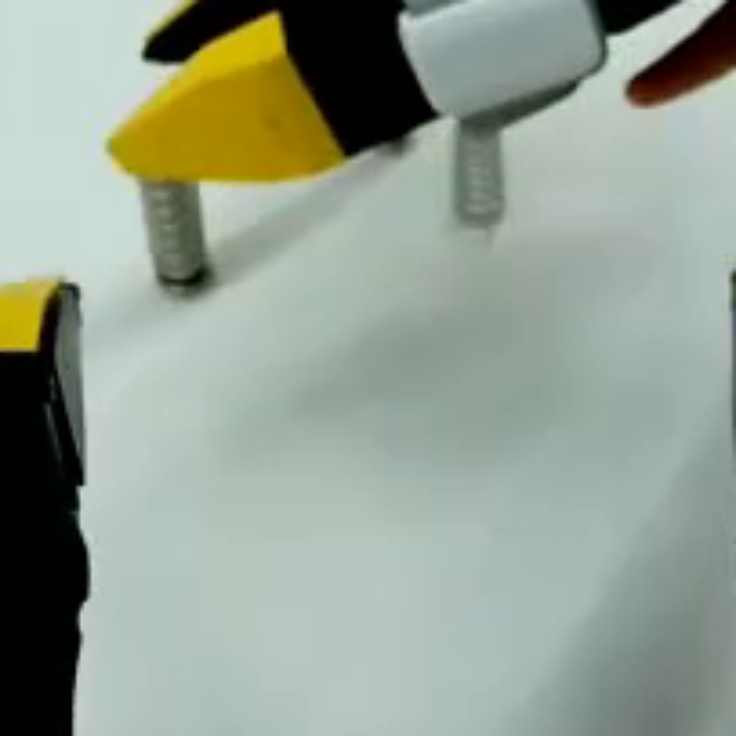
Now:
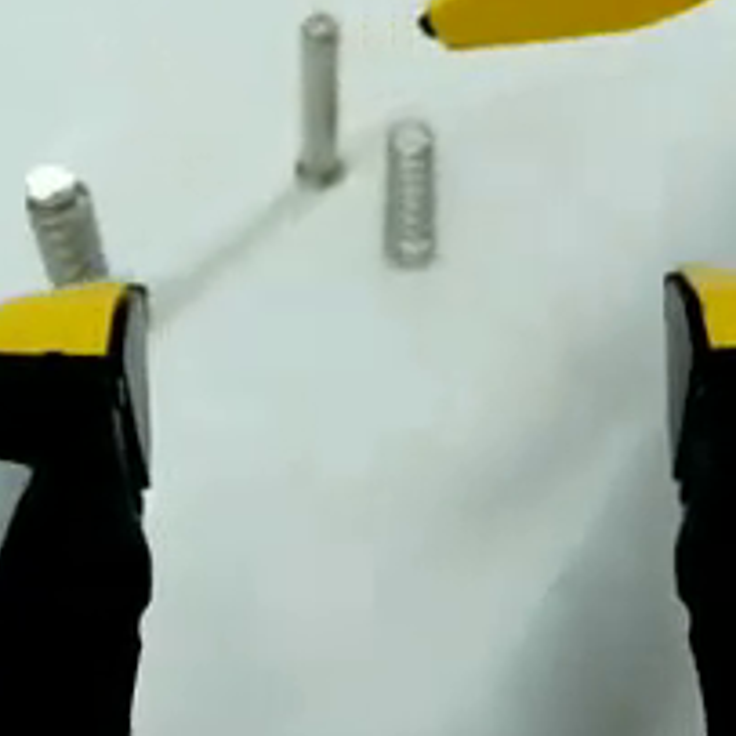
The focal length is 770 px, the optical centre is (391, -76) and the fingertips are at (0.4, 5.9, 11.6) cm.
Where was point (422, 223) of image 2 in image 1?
[491, 185]
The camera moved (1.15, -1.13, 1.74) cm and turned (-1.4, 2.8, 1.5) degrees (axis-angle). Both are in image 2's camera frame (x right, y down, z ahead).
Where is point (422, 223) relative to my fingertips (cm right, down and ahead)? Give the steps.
Match in image 1: (491, 185)
Lens distortion: significant, but it mostly cancels in the depth
Corrected for the turn = (491, 185) rotated by (1.4, -2.8, -1.5) degrees = (459, 161)
Shift in y = 161 - 223 = -62 px
Pixels from centre = 161 - (-76) = 237 px
Depth = (focal length × move down - pixels from centre × move ahead) / shift = (770 × (-1.13) - 237 × 1.74) / (-62) = (-870.1 - 412.38) / (-62) = -1282.48 / (-62) = 20.7 cm
Right of the camera ≈ 0.9 cm
Down from the camera ≈ 8.5 cm
From the fingertips = (right, down, depth) - fingertips = (0.9, 8.5, 20.7) - (0.4, 5.9, 11.6) = (0.5, 2.6, 9.1) cm
If I closed now, would that point be between the fingertips? no
